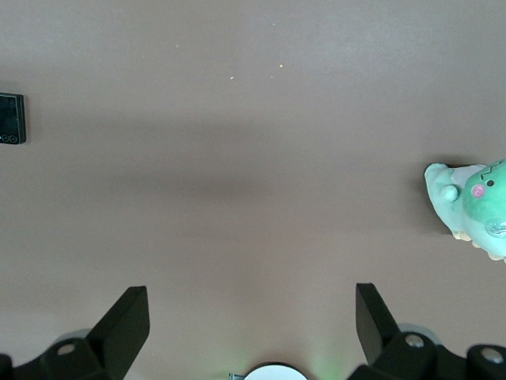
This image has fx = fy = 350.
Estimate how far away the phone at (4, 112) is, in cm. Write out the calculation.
Physical span: about 8.5 cm
Endpoints: (4, 93), (4, 143)
Apparent span = 143 - 93 = 50 px
Distance = focal length * physical span / apparent span = 350 * 8.5 / 50 = 59.5 cm
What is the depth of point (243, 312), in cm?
66.5
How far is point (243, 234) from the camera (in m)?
0.62
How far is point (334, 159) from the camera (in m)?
0.58
